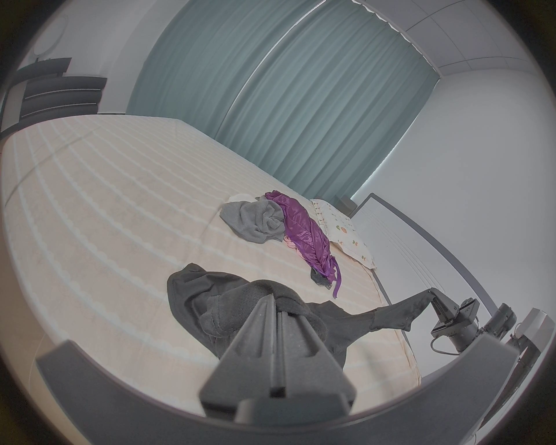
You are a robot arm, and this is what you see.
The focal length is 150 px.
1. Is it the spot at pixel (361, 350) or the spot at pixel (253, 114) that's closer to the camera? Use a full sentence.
Measured from the camera, the closer of the spot at pixel (361, 350) and the spot at pixel (253, 114) is the spot at pixel (361, 350).
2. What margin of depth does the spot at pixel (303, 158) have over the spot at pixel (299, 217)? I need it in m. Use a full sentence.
The depth of the spot at pixel (303, 158) minus the depth of the spot at pixel (299, 217) comes out to 0.94m.
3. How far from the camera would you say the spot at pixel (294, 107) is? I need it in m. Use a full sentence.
The picture puts the spot at pixel (294, 107) at a depth of 1.28m.
